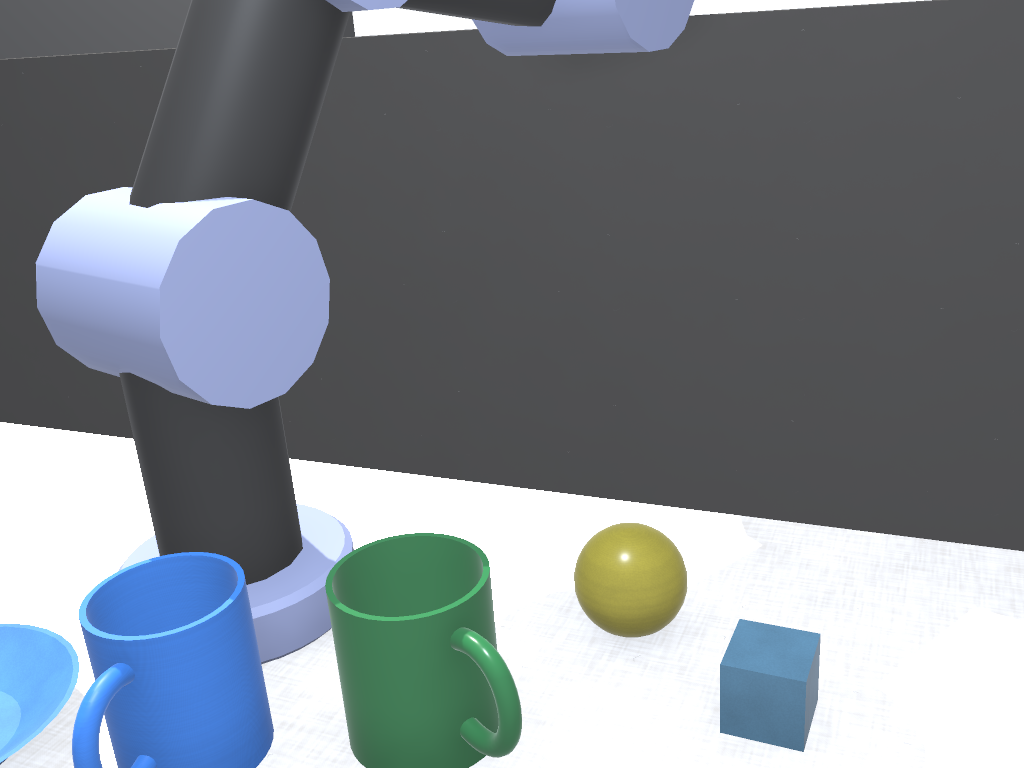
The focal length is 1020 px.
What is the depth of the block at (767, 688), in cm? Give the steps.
Physical size ≈ 5.2 cm
Endpoints: (758, 741), (779, 626)
Size in the image = √((779 − 758)² + (741 − 626)²) = 117 px
Depth = focal length × physical size / size in the image = 1020 × 5.2 / 117 = 45.3 cm
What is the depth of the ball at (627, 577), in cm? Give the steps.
Physical size ≈ 5.7 cm
Endpoints: (590, 539), (670, 620)
Size in the image = √((670 − 590)² + (620 − 539)²) = 114 px
Depth = focal length × physical size / size in the image = 1020 × 5.7 / 114 = 51.0 cm
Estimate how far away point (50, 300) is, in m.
0.520
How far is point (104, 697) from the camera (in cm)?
41.1
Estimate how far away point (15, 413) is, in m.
1.102
